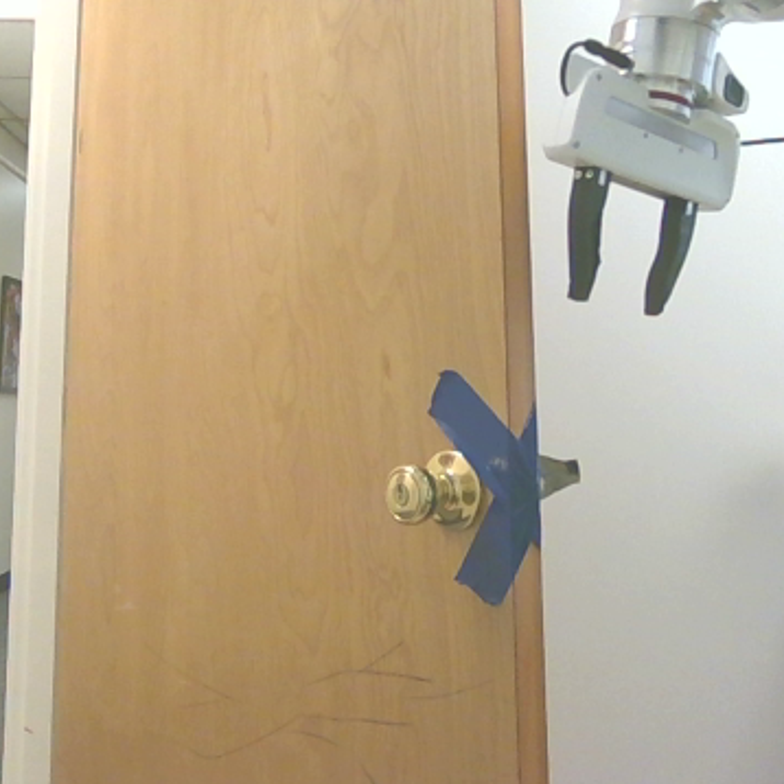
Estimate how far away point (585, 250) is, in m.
0.671
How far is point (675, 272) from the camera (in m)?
0.717
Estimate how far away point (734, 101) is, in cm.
71.1
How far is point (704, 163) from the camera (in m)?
0.717
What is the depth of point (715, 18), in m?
0.675
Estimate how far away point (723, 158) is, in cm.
72.9
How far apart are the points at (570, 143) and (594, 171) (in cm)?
3.6
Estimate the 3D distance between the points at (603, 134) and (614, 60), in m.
0.067
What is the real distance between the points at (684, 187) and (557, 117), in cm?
13.7
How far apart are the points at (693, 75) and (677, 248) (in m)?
0.140
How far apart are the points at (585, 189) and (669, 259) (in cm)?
10.7
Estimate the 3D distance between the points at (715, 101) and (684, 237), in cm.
11.4
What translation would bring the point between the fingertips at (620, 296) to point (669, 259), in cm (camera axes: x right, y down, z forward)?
4.5, -3.1, 1.5
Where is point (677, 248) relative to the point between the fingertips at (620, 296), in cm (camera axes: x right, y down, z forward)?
5.2, -4.0, 1.5
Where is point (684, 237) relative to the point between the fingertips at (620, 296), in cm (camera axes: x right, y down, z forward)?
5.9, -5.0, 1.9
